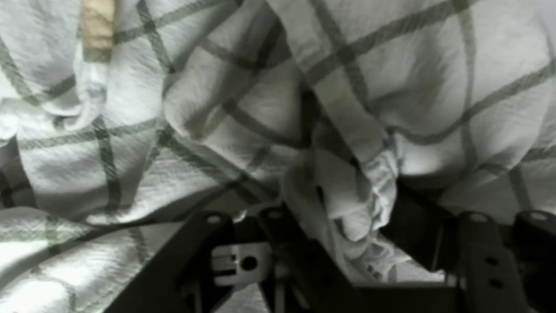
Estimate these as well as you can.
How far does the towel at 414,68 lie from the point of view of this shot in centimetres?
=> about 13 cm
Say which is nearer to the lens: the spot at pixel 397,269 or the spot at pixel 511,68.
=> the spot at pixel 511,68
dist the spot at pixel 142,22 to the towel at 414,68 in centimetres?
=> about 9 cm
Can you tell how far the spot at pixel 529,297 is from the camera in centimetres?
=> about 12 cm
depth of the spot at pixel 82,249
(in centimetres)
=> about 16 cm
The spot at pixel 62,203 is it farther from camera than the spot at pixel 142,22?
=> yes
